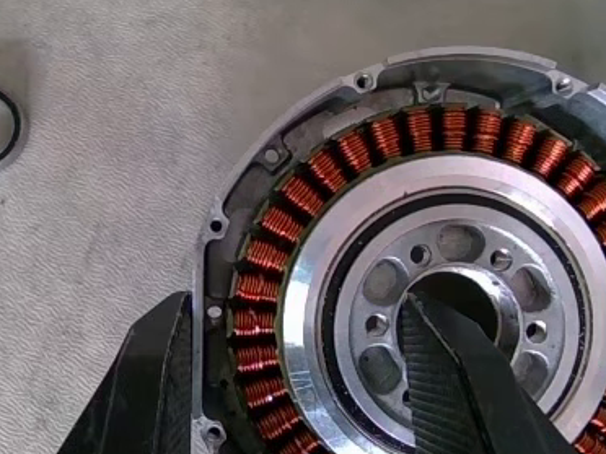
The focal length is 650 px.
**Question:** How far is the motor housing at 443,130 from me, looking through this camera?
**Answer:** 10.4 cm

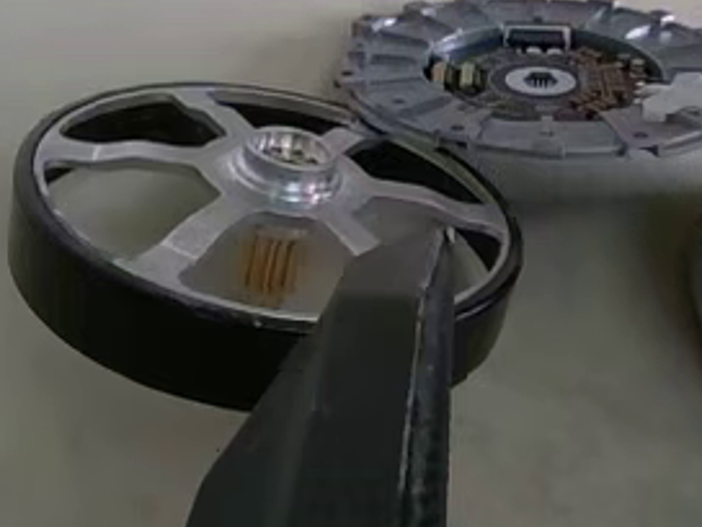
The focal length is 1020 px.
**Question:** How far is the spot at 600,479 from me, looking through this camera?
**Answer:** 17.3 cm

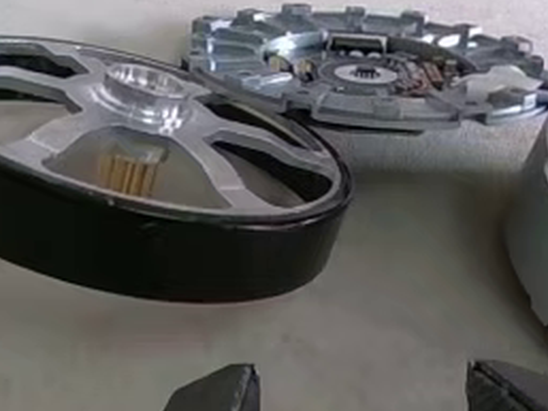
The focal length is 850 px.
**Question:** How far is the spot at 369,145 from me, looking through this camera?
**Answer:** 21.6 cm

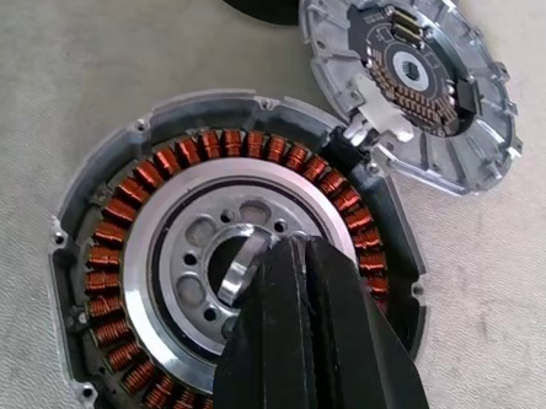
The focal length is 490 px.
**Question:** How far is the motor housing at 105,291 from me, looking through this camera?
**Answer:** 11.0 cm

